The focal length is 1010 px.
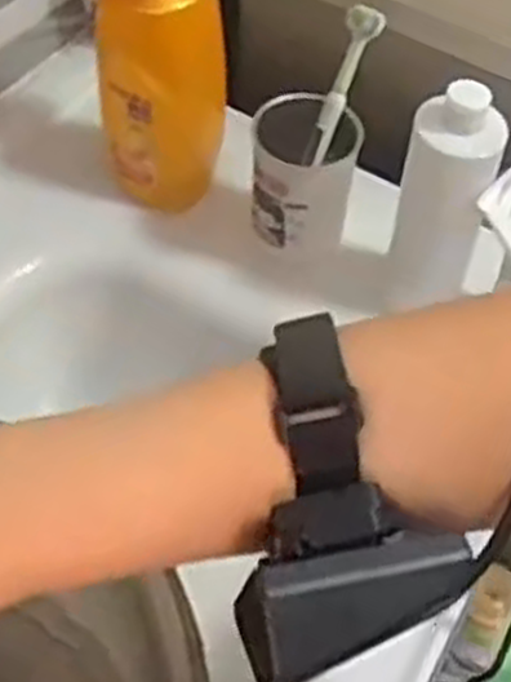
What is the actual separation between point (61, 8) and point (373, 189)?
308 millimetres

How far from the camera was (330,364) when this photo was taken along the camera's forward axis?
34.3 centimetres

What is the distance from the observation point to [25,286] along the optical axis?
0.782m

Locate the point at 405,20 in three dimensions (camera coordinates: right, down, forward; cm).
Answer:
(12.3, -26.2, 79.6)

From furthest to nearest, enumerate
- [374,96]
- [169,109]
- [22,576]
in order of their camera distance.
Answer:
1. [374,96]
2. [169,109]
3. [22,576]

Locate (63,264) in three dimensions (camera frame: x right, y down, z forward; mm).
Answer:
(-147, -60, 788)

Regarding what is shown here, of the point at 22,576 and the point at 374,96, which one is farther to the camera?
the point at 374,96

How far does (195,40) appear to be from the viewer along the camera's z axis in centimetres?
69.4

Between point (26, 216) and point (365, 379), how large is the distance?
19.87 inches

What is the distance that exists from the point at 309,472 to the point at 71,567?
7.7cm

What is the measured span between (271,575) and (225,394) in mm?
62

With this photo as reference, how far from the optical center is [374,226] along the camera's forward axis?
2.831ft

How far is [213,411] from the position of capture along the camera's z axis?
0.343 metres

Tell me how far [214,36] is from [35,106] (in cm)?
23.1

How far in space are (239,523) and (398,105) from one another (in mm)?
576

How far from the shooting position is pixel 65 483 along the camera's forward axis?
332 millimetres

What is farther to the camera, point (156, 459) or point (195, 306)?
point (195, 306)

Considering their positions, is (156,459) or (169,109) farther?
(169,109)

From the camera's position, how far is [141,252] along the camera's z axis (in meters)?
0.796

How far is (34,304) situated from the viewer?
2.570 ft

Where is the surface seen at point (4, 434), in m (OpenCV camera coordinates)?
(-0.083, 0.030, 0.350)

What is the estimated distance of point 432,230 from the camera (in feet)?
2.386

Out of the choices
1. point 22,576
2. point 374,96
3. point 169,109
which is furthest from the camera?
point 374,96
